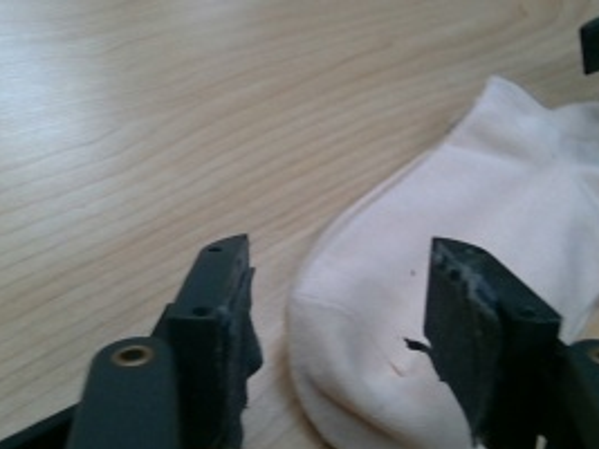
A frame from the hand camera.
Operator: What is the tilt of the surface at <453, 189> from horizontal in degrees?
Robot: 5 degrees
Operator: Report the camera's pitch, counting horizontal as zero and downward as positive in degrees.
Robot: 46 degrees
